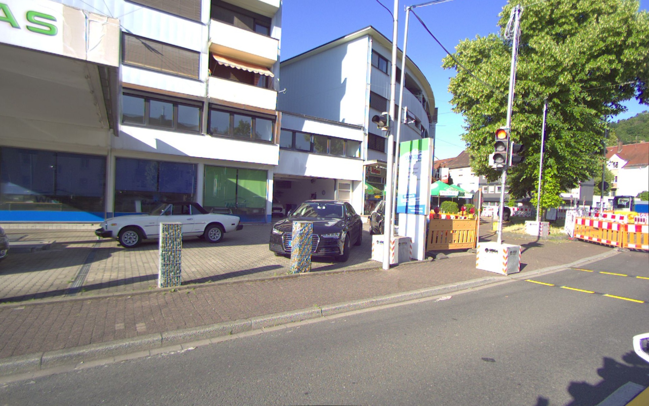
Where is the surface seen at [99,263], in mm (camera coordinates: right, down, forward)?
(-4685, 1142, 6863)

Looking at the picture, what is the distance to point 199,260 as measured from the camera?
7.33 metres

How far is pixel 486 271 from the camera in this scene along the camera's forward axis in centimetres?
749

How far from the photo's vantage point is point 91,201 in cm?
1416

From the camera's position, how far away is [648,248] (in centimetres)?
1256

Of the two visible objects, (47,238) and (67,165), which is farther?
(67,165)

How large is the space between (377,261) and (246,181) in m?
11.4

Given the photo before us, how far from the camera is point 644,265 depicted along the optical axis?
888 cm

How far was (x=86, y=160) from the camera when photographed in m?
14.0

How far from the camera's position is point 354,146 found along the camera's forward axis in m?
21.9

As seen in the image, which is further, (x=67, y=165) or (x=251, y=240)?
(x=67, y=165)

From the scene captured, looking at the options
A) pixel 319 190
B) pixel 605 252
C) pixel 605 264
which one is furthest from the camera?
pixel 319 190

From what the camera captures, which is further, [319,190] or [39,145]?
[319,190]

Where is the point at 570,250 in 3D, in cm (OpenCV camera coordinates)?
(832, 148, 1138)

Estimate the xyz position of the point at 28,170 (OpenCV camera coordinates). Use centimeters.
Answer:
(-1168, -133, 1302)

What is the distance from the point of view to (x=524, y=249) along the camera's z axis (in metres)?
11.1

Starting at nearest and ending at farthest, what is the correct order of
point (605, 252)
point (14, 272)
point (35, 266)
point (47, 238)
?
1. point (14, 272)
2. point (35, 266)
3. point (47, 238)
4. point (605, 252)

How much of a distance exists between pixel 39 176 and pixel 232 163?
7.66m

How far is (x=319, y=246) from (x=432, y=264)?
2.74m

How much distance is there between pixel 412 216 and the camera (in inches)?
346

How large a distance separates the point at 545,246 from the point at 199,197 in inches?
589

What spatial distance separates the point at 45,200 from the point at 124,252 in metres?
8.30

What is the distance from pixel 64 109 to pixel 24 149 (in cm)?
400
